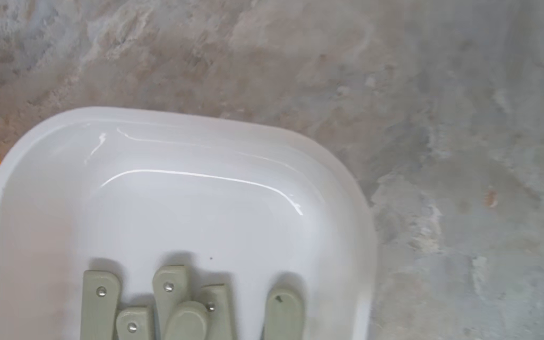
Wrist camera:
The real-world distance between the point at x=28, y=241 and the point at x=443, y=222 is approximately 9.0 inches.
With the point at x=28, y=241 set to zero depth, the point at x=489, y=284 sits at 2.2 inches.
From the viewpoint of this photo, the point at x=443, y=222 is 8.7 inches away.
